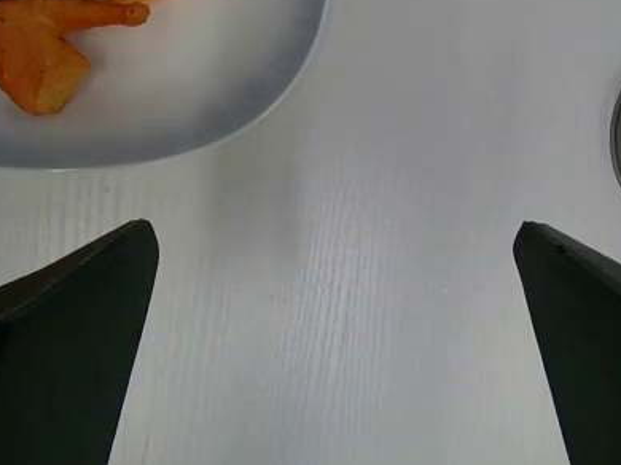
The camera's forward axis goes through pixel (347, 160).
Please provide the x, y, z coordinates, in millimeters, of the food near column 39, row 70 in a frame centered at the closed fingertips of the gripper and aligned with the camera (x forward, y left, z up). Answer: (112, 129, 57)
